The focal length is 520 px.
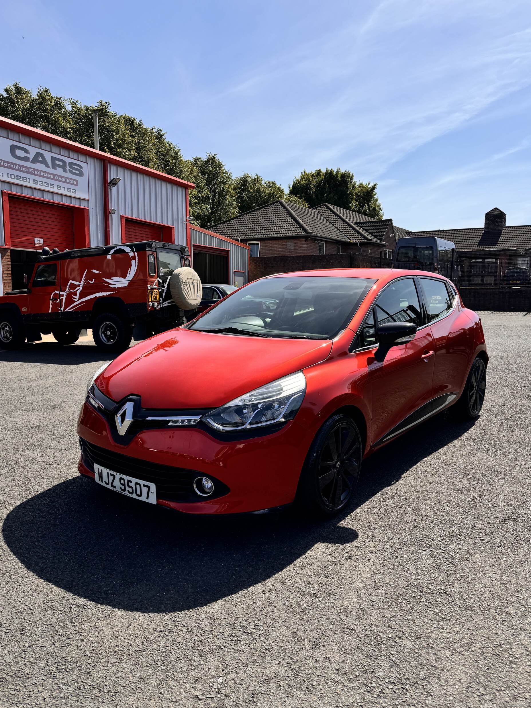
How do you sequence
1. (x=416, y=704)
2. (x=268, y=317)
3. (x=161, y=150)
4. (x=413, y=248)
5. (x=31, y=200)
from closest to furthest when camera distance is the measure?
(x=416, y=704) → (x=268, y=317) → (x=31, y=200) → (x=413, y=248) → (x=161, y=150)

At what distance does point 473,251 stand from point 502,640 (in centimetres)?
5009

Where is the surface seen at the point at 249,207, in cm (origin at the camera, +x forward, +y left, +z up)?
(6220, 197, 1766)

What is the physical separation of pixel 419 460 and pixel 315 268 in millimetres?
25729

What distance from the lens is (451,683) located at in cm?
190

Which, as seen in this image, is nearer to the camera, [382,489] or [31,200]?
[382,489]

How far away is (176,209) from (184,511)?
1957 cm

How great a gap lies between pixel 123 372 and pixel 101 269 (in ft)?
27.4

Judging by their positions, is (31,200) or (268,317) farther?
(31,200)

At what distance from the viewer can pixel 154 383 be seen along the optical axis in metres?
3.02

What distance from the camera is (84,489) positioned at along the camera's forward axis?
3654 mm

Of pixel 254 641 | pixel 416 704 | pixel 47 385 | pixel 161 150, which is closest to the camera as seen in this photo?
pixel 416 704

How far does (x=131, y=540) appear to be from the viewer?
293cm

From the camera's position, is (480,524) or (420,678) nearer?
(420,678)

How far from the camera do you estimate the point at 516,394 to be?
6.75 m

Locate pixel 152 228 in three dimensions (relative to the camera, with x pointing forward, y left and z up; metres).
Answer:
(19.89, 4.35, 4.85)

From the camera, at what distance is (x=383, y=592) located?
246cm

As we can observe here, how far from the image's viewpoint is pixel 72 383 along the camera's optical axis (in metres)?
7.55

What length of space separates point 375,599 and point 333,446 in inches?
36.2

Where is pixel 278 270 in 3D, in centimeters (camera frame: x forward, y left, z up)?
(2992, -78, 483)

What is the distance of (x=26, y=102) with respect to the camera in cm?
4376

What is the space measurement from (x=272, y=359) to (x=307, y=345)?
0.32 metres

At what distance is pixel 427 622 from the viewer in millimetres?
2247
